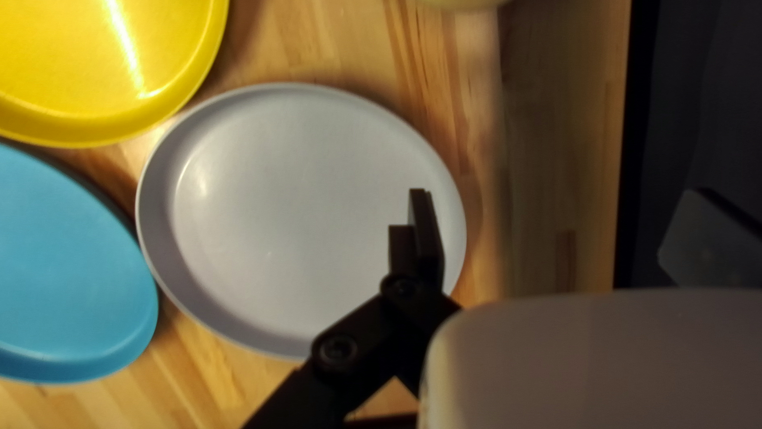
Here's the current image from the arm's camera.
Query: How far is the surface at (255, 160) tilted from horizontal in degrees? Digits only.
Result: 1
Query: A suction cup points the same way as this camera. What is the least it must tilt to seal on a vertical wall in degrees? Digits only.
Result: 62
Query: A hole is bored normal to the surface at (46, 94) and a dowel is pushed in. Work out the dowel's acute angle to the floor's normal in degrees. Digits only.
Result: 1
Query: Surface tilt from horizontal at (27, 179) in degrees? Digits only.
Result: 1
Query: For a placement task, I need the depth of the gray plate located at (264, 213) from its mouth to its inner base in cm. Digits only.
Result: 1.9
